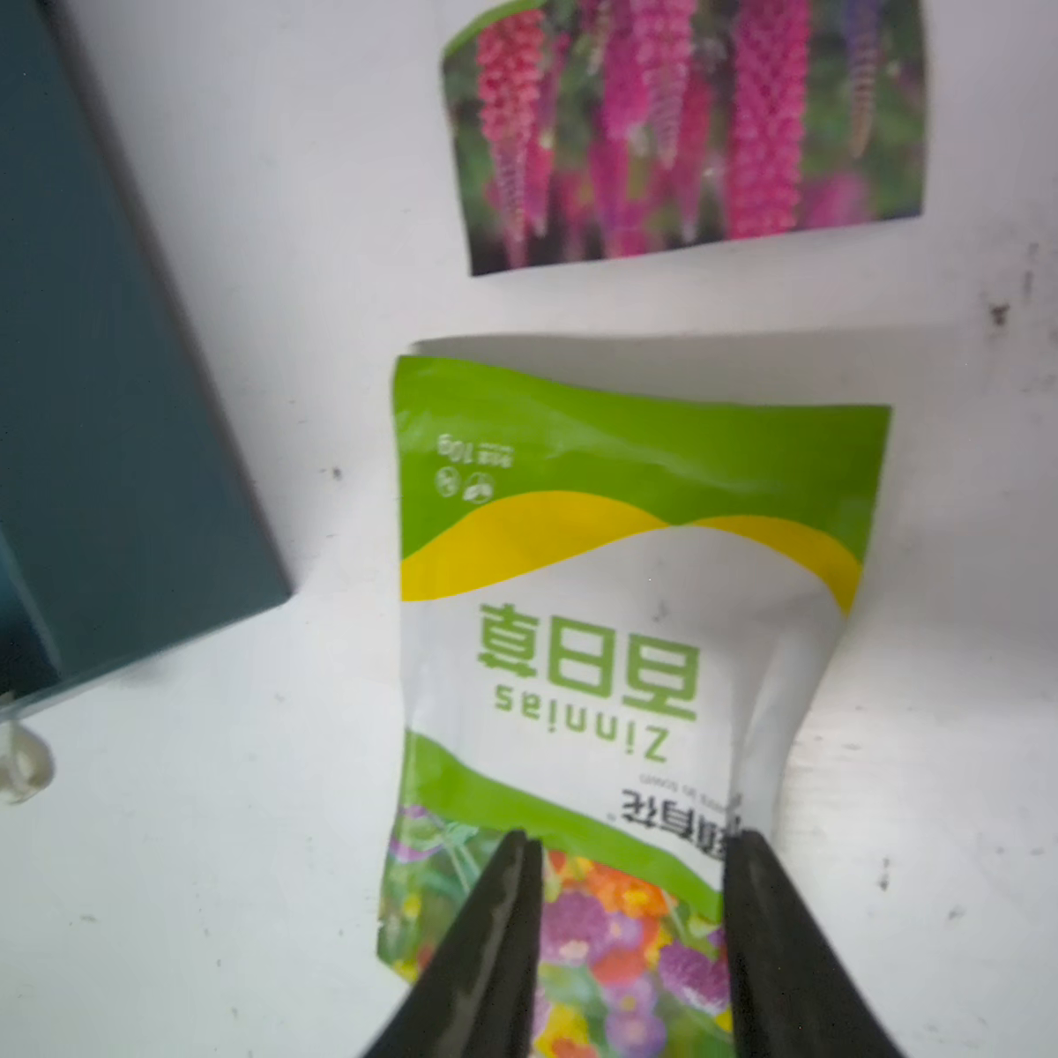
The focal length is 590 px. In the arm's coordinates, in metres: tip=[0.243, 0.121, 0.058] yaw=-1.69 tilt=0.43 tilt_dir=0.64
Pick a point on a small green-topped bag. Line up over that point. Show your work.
Small green-topped bag: at (636, 541)
Where the gripper would land: (676, 734)
Gap right in the picture ≈ -0.010 m
Gap up in the picture ≈ 0.041 m
Picture right, in the arm's axes = (cos(yaw), sin(yaw)) = (cos(-1.69), sin(-1.69)) = (-0.119, -0.993)
Picture up, in the arm's axes = (-sin(yaw), cos(yaw)) = (0.993, -0.119)
Move = gap right * picture right + gap up * picture up = -0.010 * (-0.119, -0.993) + 0.041 * (0.993, -0.119) = (0.042, 0.005) m
Goal = tip + move = (0.243, 0.121) + (0.042, 0.005) = (0.285, 0.126) m
Length of the move = sqrt(0.042^2 + 0.005^2) = 0.042 m
Lined up before moving (within 0.02 m)? 0.042 >= 0.02, so no
